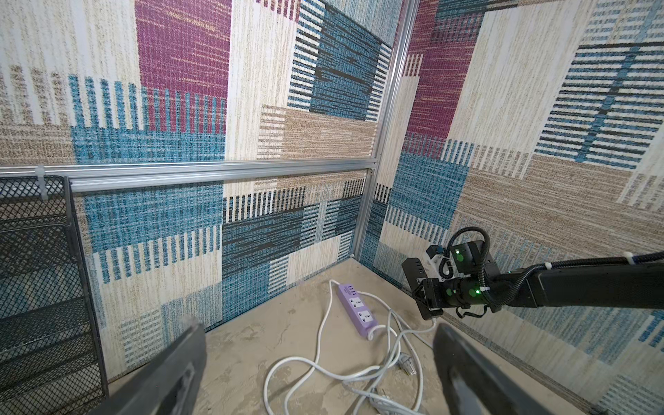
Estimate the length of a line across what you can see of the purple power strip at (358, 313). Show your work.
Actual span ≈ 15.5 cm
Endpoints: (339, 284), (369, 329)
Span in the image = √((369 - 339)² + (329 - 284)²) = 54 px
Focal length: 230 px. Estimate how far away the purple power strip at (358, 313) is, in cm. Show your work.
Depth = focal length · actual span / span in the image = 230 · 15.5 / 54 = 66.0 cm
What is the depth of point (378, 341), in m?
0.607
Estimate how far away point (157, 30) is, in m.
0.325
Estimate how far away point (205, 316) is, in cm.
54.7
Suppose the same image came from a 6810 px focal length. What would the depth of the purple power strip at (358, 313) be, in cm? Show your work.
Depth = focal length · actual span / span in the image = 6810 · 15.5 / 54 = 1954.7 cm
